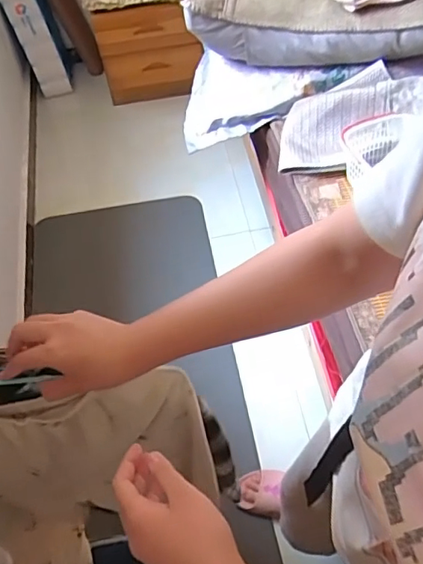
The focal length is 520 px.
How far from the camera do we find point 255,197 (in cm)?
176.9

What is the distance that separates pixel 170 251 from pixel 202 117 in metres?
0.534

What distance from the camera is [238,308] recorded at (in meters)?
0.488

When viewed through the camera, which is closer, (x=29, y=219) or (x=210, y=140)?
(x=210, y=140)

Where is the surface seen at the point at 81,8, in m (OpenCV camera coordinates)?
(-0.430, -0.904, 1.691)

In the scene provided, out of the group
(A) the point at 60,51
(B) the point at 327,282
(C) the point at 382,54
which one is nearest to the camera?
(B) the point at 327,282

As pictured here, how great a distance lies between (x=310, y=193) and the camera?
115.2cm

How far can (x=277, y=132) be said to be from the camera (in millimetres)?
1308

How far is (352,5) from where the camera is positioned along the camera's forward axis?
3.752ft

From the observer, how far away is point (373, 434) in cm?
33.0

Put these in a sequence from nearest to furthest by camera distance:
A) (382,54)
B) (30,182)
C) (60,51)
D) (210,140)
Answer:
(382,54) < (210,140) < (30,182) < (60,51)

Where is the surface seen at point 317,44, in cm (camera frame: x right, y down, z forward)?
(24.5, -54.9, 120.3)

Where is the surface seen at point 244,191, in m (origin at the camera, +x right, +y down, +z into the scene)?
(0.115, -0.316, 1.806)

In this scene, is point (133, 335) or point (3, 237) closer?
point (133, 335)

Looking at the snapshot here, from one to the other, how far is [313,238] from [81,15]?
5.257ft

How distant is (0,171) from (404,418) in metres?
1.790

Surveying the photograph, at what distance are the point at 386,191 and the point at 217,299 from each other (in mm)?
195

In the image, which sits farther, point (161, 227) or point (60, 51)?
point (60, 51)

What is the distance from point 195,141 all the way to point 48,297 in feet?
2.375

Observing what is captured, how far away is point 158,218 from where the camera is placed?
177.3 cm

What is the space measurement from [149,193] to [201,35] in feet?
2.783

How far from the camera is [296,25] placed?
1.190m

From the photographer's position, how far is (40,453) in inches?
26.39
